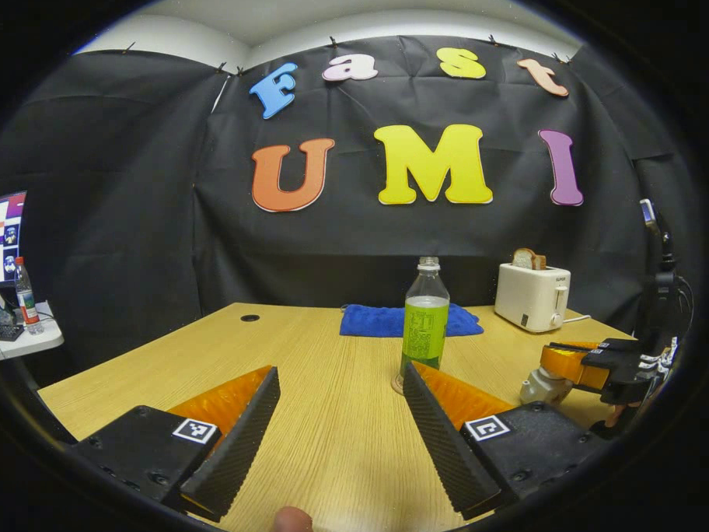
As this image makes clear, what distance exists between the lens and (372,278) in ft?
2.22

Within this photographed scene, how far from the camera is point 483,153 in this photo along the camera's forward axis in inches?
22.91

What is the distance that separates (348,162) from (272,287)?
0.49m

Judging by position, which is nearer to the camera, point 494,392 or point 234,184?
point 494,392

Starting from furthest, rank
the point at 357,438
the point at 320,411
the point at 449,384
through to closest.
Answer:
the point at 320,411
the point at 357,438
the point at 449,384

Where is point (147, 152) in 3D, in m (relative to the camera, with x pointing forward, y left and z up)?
(0.520, 0.692, 0.445)

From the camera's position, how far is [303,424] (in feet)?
0.74

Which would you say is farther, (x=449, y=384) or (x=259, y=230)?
(x=259, y=230)

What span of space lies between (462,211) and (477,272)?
0.633 feet

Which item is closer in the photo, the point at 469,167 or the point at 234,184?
the point at 469,167

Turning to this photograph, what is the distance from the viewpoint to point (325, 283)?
70.2cm

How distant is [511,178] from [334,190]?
0.53m

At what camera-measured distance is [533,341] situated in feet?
1.28

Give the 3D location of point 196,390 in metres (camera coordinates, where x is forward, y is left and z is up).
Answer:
(0.255, 0.222, -0.205)

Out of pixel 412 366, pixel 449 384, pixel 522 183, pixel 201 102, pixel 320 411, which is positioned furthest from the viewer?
pixel 201 102

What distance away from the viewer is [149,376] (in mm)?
253

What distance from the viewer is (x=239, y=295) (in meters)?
0.78

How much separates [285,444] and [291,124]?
3.125ft

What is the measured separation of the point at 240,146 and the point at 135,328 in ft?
2.65

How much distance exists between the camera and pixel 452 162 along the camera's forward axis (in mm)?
604

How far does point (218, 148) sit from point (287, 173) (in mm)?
350

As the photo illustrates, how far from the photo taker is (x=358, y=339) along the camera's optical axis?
482 millimetres

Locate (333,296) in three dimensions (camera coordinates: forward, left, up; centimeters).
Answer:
(70.5, 5.9, -10.1)
